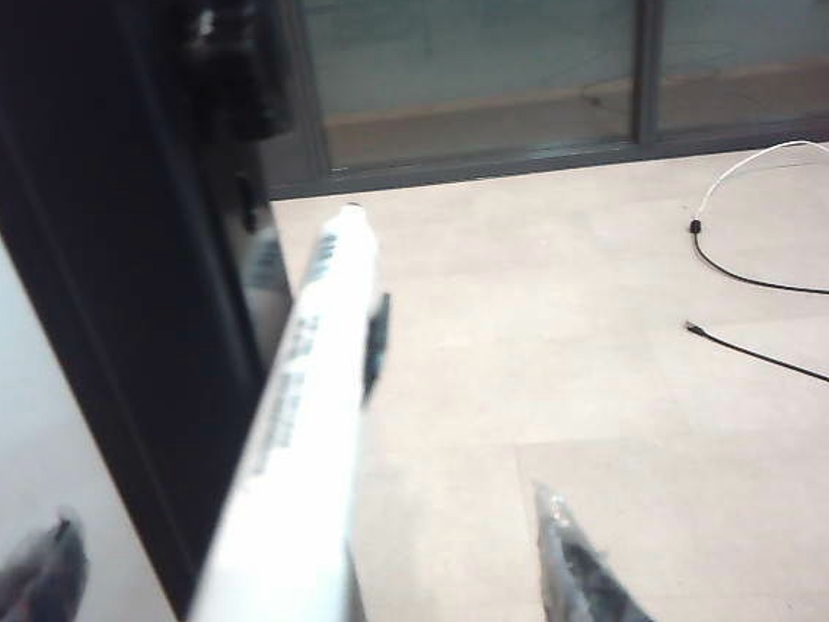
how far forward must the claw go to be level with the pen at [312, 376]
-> 0.3 in
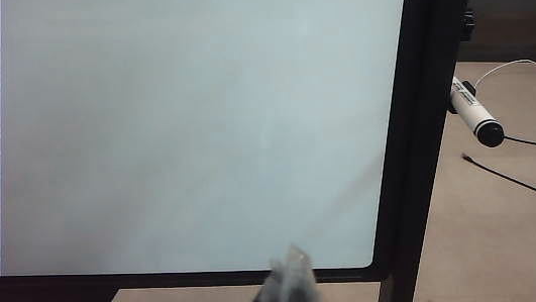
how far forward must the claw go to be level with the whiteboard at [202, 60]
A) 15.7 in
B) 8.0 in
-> B) 8.0 in
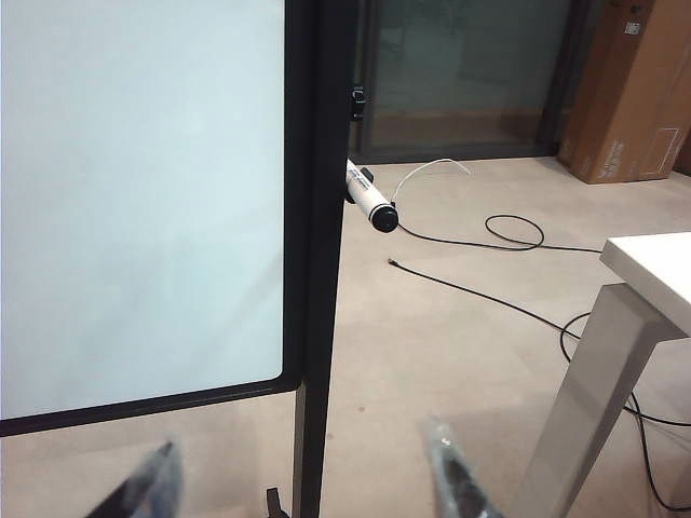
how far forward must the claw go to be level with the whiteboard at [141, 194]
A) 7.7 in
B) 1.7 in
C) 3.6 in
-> A) 7.7 in
